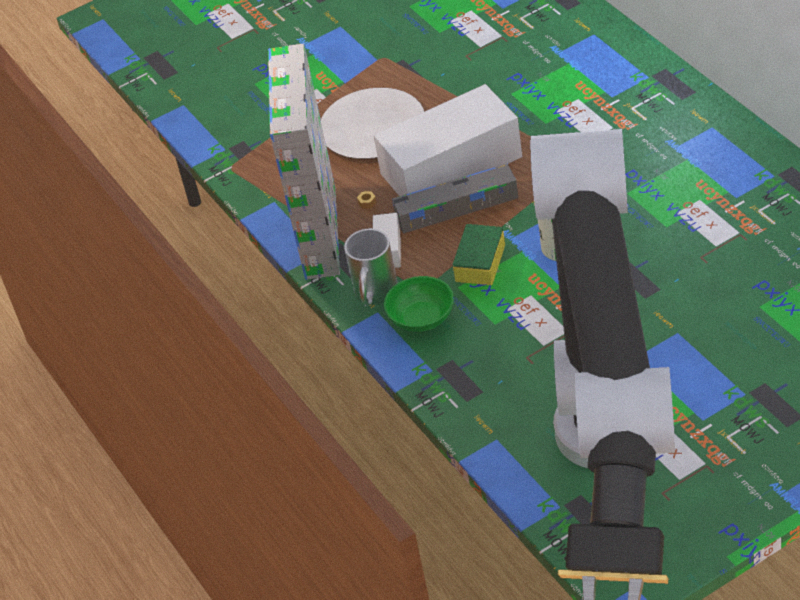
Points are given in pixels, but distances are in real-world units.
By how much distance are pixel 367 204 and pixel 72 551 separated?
3.206ft

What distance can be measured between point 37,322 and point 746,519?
5.405 feet

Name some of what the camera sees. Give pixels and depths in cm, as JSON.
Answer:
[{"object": "nut", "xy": [368, 198], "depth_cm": 311.8}, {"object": "sponge", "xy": [479, 254], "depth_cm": 294.3}]

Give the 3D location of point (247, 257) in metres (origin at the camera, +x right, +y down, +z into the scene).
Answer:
(-0.321, -0.090, 4.100)

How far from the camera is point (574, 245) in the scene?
233.7cm

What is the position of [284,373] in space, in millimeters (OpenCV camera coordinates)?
(-229, 145, 3853)

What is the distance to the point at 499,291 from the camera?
9.640ft

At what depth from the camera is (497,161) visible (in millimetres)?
3119

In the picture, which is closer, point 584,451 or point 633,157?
point 584,451

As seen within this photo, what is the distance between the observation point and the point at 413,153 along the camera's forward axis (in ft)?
10.02

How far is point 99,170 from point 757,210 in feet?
3.38

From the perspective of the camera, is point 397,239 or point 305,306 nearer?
point 397,239

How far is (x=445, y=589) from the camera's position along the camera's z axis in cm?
343.7

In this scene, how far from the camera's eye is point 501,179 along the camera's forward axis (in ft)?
10.01

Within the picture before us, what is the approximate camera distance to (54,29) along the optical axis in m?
4.76

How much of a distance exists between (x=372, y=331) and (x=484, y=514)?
2.424ft

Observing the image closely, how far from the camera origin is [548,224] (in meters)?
2.91

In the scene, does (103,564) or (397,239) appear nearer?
(397,239)
